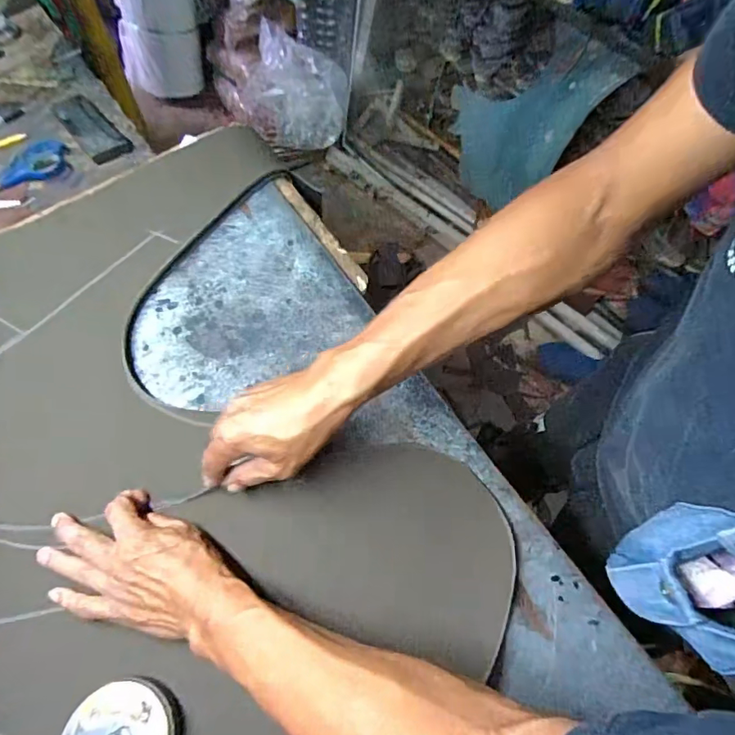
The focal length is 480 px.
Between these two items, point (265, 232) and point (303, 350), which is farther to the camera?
point (265, 232)

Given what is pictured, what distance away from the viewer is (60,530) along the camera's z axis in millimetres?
399

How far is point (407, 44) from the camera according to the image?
170.3 cm

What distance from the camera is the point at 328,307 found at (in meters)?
0.517

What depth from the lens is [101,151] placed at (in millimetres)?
655

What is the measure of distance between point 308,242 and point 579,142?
1.167m

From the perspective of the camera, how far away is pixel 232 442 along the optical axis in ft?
1.163

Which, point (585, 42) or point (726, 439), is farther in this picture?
point (585, 42)

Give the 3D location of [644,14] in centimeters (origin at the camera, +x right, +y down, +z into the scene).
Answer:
(66.5, -84.8, 115.1)

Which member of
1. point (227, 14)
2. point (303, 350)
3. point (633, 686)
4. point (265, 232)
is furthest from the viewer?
point (227, 14)

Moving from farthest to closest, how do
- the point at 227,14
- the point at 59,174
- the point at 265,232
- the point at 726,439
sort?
1. the point at 227,14
2. the point at 59,174
3. the point at 265,232
4. the point at 726,439

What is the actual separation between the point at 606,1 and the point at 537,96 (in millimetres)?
287

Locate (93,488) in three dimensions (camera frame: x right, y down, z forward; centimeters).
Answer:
(-30.9, 13.6, 54.0)

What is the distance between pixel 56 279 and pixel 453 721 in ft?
2.007

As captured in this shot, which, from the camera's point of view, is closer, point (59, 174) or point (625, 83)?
point (59, 174)

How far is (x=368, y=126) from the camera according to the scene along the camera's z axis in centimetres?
180.0

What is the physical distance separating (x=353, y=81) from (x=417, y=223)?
1.871 feet

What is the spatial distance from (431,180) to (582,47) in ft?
2.032

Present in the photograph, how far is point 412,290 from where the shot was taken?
354 millimetres

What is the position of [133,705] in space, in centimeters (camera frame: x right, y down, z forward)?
(-16.6, 24.1, 34.1)

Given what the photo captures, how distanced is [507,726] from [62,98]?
91.4 cm

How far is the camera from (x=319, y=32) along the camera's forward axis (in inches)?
62.77

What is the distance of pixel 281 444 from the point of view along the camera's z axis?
352mm
